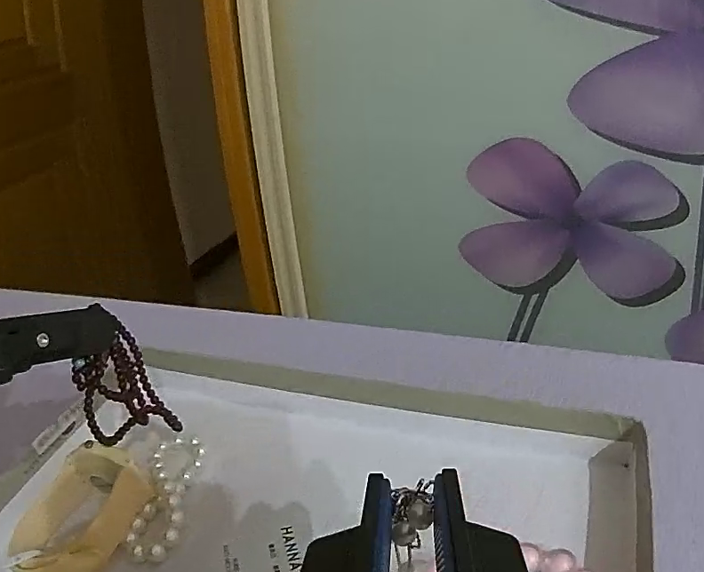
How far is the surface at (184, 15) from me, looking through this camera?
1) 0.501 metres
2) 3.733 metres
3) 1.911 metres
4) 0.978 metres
3)
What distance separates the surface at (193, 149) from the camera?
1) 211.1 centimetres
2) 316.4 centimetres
1)
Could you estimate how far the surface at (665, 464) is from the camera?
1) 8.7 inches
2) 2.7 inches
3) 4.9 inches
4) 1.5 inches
1)
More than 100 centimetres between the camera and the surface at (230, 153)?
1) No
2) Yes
1)
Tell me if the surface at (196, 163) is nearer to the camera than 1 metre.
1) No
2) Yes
1)
